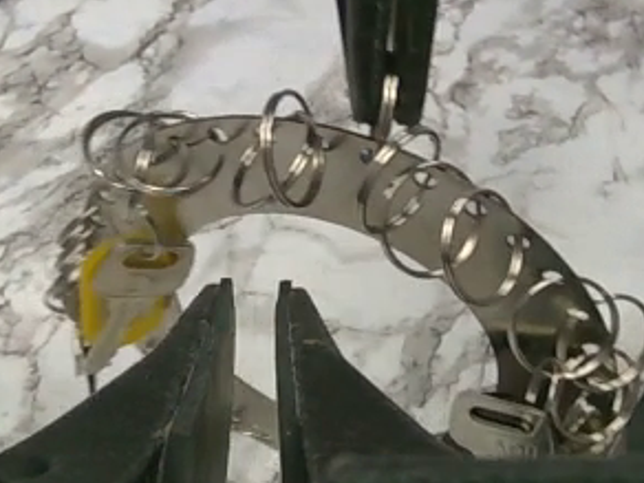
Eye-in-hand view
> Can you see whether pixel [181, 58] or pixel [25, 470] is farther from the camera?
Pixel [181, 58]
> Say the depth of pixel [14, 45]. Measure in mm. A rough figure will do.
About 450 millimeters
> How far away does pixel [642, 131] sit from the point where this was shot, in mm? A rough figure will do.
About 496 millimeters
